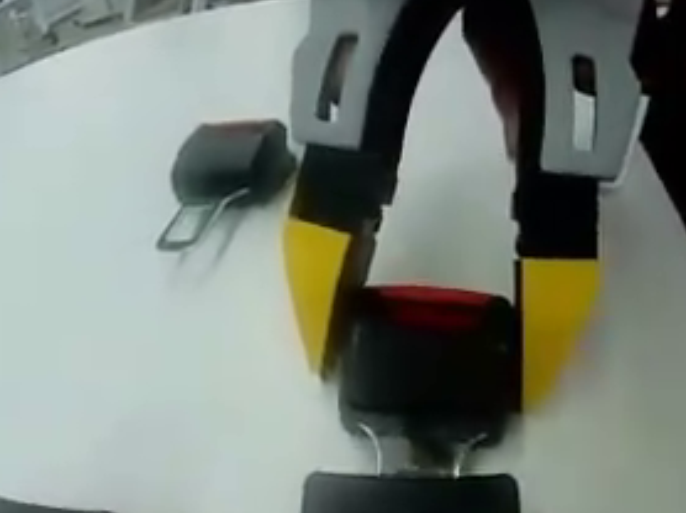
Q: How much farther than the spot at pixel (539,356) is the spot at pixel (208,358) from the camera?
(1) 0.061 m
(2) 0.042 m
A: (2)
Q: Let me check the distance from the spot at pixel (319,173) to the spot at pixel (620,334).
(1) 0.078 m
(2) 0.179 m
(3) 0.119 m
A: (3)
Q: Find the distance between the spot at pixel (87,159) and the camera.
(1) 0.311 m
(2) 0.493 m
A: (1)
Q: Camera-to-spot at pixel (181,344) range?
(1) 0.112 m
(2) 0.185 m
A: (2)
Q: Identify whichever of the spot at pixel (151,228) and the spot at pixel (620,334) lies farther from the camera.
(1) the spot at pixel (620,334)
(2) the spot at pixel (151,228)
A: (2)
